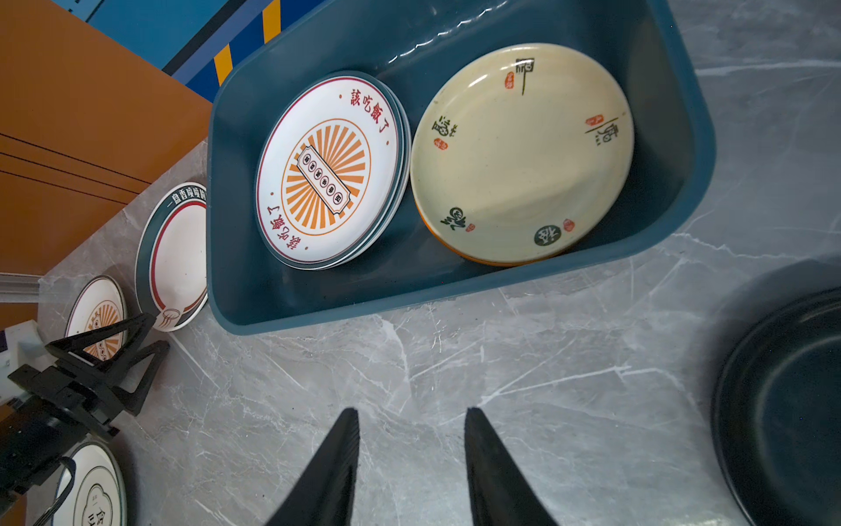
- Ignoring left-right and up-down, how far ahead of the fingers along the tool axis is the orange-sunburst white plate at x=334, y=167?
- Roughly 0.228m.
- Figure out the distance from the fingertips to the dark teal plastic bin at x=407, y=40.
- Roughly 0.302m.
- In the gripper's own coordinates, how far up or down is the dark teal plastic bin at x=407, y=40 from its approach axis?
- 0.131m up.
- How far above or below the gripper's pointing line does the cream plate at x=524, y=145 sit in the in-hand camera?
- 0.056m up.
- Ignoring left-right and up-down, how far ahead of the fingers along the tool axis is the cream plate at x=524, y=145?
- Roughly 0.172m.
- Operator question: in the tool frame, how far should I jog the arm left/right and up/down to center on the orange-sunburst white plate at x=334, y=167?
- 0.070m left, 0.030m up.
